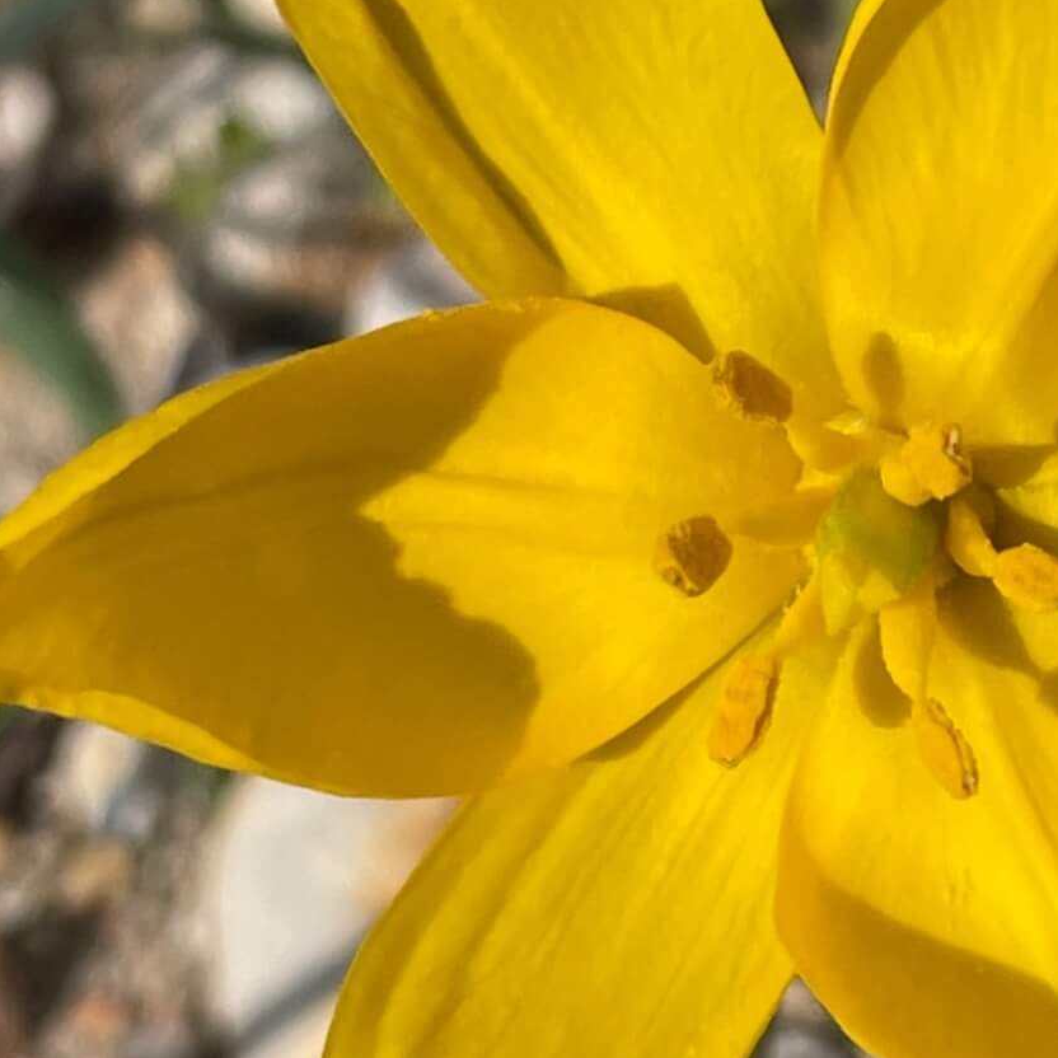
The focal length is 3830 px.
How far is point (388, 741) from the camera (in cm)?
16.6
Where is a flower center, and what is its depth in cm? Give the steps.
Position in the image: (861, 567)
Edge pixels: (744, 352), (954, 797)
Apparent span = sqrt((954 - 744)**2 + (797 - 352)**2) = 492 px
Physical span ~ 2.3 cm
Distance from the camera = focal length * physical span / apparent span = 3830 * 2.3 / 492 = 17.9 cm
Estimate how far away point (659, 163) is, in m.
0.172
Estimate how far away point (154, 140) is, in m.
0.270
